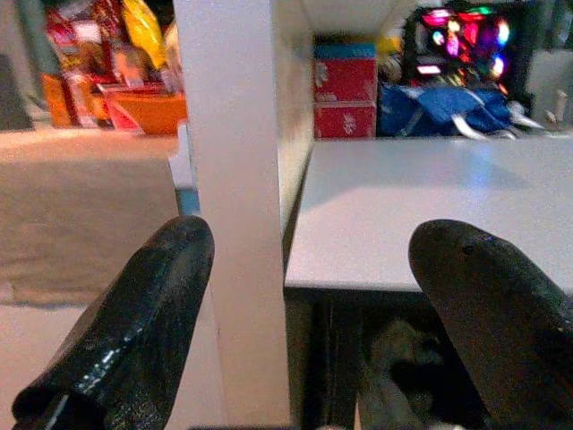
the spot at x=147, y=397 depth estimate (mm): 61
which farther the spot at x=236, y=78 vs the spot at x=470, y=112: spot at x=470, y=112
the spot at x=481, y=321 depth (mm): 75
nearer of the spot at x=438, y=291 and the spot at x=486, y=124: spot at x=438, y=291
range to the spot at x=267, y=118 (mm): 354
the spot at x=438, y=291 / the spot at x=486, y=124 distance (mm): 999
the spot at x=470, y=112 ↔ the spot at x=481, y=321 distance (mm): 999
